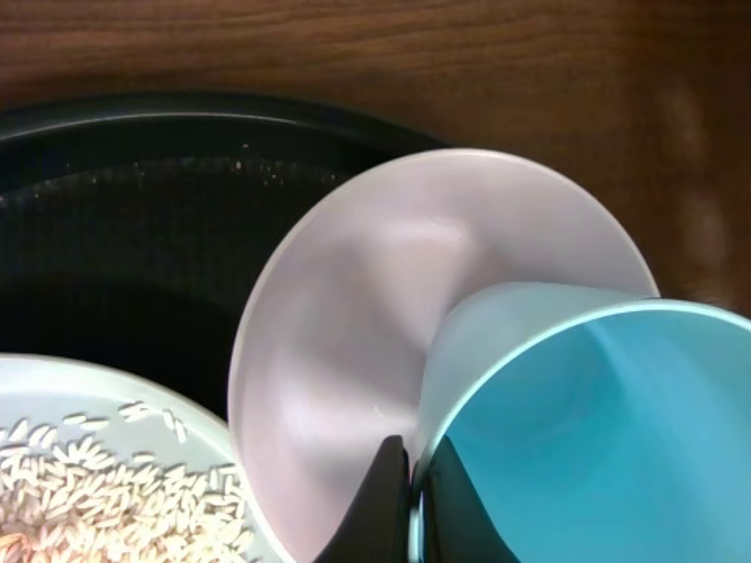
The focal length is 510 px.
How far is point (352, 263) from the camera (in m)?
0.15
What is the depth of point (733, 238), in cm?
20.9
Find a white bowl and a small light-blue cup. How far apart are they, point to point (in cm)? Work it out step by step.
White bowl: pixel (460, 219), depth ≈ 15.4 cm
Small light-blue cup: pixel (637, 419), depth ≈ 14.1 cm
Gap in the image plane ≈ 7.5 cm
Depth gap = 15.4 - 14.1 = 1.3 cm
Straight-line distance = sqrt(gap in the image plane^2 + depth gap^2) = sqrt(7.5^2 + 1.3^2) = 7.6 cm
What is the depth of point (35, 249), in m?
0.15
